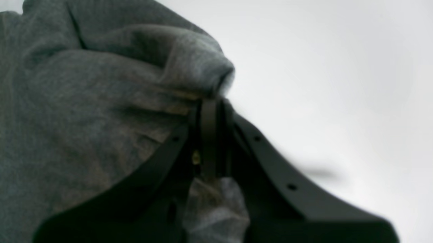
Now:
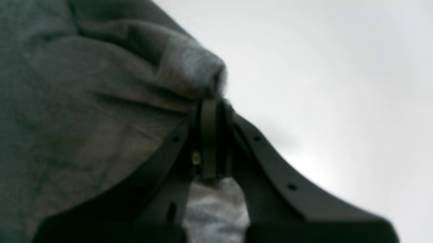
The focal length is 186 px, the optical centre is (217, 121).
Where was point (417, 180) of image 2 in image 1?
out of view
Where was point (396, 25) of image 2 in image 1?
out of view
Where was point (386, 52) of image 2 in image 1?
out of view
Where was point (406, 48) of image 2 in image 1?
out of view
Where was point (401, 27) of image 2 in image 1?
out of view
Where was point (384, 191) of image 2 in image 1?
out of view
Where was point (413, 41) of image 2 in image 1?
out of view
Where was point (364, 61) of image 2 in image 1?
[422, 37]
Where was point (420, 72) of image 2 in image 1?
out of view
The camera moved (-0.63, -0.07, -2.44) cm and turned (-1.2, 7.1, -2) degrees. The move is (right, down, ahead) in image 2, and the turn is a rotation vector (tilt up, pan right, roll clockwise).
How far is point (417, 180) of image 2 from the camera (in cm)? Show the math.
Match in image 1: out of view, so can't triangulate
Depth ≈ 14.9 cm
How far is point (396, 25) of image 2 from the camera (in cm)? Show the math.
Match in image 1: out of view, so can't triangulate
Depth ≈ 14.3 cm
